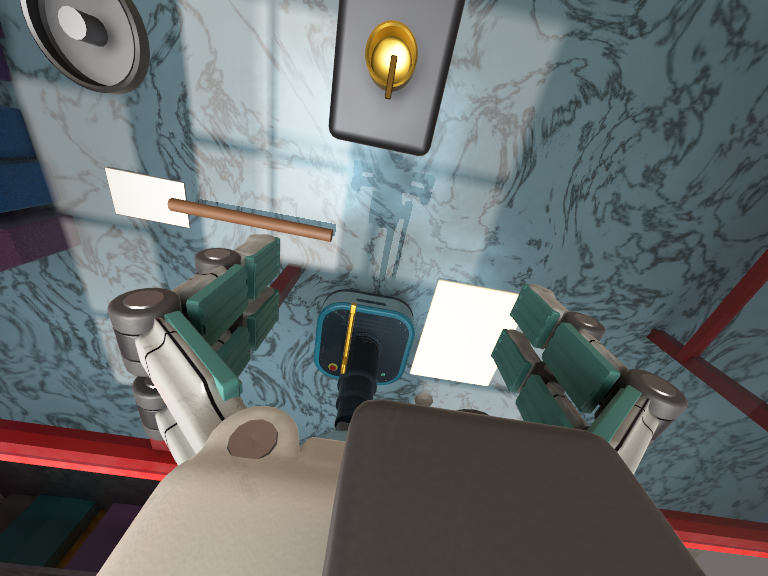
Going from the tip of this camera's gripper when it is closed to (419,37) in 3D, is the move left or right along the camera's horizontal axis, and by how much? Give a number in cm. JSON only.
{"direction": "right", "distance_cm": 2.3}

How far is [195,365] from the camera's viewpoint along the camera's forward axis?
61mm

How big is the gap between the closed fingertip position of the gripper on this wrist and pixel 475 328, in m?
0.293

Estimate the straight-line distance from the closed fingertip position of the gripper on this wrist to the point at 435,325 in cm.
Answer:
27.2

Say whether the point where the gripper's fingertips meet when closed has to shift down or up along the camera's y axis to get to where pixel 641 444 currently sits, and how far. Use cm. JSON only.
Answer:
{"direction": "down", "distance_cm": 3.2}

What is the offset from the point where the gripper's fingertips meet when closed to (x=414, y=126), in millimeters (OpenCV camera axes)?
(22, -155, 112)

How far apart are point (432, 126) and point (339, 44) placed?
3.97 inches

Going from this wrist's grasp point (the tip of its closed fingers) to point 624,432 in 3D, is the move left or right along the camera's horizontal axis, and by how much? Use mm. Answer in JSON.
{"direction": "right", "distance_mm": 51}

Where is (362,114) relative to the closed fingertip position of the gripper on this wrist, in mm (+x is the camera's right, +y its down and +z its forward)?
(-26, -164, 108)

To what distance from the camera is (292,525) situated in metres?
0.038

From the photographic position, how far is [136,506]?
238.4cm

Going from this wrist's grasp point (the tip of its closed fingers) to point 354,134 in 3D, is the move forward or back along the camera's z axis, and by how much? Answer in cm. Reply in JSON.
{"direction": "forward", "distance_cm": 11.7}

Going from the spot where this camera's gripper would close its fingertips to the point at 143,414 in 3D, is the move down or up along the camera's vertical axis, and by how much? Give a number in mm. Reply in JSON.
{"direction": "down", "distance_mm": 31}

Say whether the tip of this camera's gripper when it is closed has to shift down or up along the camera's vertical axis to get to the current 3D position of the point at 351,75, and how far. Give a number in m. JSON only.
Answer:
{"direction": "up", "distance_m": 0.189}

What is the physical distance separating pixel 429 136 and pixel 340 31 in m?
0.109

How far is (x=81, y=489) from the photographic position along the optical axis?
7.600 ft

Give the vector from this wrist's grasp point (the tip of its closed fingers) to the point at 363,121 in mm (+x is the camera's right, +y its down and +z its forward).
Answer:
(-25, -159, 111)

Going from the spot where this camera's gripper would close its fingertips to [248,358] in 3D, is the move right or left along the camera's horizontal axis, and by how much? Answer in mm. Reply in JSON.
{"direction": "left", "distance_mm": 64}

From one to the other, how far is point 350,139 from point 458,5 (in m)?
0.130

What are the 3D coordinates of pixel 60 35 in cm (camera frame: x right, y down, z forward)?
(-29.6, -23.1, 26.1)
